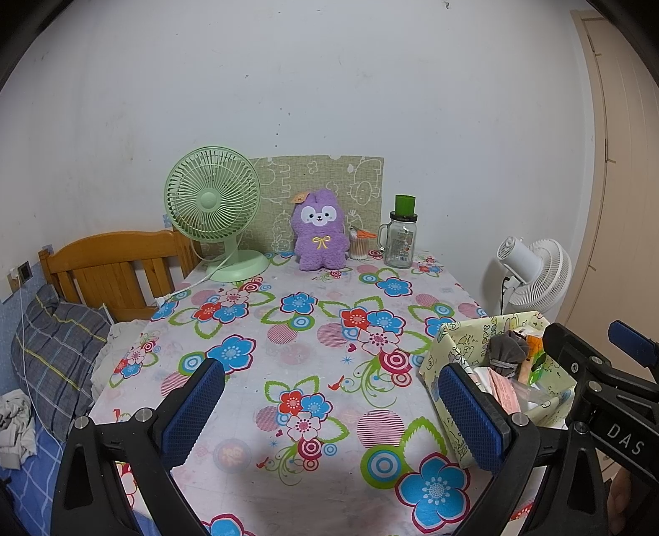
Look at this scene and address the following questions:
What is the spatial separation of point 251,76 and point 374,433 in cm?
83.4

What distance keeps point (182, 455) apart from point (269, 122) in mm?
736

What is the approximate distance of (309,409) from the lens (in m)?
0.285

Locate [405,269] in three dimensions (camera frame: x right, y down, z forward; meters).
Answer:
(0.197, 0.003, 0.652)

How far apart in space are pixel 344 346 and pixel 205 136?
2.194ft

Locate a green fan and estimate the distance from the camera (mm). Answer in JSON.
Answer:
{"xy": [214, 208], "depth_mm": 483}

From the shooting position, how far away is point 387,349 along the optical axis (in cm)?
38.4

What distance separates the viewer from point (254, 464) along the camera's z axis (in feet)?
0.690

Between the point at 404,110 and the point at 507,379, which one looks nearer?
the point at 507,379

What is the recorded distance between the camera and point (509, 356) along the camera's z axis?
0.854 feet

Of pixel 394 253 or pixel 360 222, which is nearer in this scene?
pixel 394 253

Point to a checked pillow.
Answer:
(59, 359)

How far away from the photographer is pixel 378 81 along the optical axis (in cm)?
58.2

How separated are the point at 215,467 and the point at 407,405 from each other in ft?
0.807

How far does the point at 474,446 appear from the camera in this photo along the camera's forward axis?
61 mm

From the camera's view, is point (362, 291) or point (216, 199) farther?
point (362, 291)

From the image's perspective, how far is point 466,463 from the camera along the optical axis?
18.8 cm

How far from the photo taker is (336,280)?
0.599 metres

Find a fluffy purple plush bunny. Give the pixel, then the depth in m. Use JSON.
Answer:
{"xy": [319, 235], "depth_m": 0.634}

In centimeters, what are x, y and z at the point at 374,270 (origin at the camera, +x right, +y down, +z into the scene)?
(11.4, 0.5, 65.2)

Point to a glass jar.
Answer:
[401, 239]

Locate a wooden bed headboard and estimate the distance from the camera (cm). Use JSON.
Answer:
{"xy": [114, 266], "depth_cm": 69.4}
